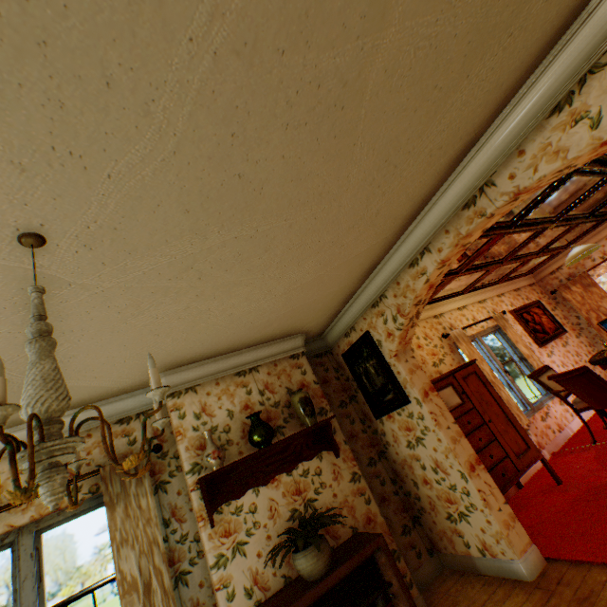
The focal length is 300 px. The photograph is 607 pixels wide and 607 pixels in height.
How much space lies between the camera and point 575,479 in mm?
4027

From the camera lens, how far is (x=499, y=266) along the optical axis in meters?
5.91

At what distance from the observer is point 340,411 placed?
428cm

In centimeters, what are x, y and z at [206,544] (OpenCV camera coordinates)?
(-88, 219, 276)

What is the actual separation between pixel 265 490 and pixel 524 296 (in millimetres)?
7864

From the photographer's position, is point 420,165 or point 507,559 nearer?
point 420,165

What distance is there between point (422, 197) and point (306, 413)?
8.42 ft

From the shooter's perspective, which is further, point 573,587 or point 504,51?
point 573,587

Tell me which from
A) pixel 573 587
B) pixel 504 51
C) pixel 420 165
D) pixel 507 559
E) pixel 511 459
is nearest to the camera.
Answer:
pixel 504 51

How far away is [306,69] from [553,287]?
936 cm

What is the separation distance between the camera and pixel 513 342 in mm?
6305

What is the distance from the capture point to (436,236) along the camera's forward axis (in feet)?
9.53

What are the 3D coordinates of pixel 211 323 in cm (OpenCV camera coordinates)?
(-90, 20, 295)

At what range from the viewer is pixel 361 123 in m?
1.75

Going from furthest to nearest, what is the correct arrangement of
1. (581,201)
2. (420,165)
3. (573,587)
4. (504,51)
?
(581,201), (573,587), (420,165), (504,51)

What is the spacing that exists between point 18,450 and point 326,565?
2593 millimetres

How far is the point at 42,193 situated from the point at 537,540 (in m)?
5.05

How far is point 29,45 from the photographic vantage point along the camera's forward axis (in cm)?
95

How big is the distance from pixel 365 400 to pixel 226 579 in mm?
2456

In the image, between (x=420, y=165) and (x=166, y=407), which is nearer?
(x=420, y=165)

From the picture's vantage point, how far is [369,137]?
1861 millimetres

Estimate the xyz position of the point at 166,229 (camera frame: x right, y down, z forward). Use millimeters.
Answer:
(-801, -435, 1773)

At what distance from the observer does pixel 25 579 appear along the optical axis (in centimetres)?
255
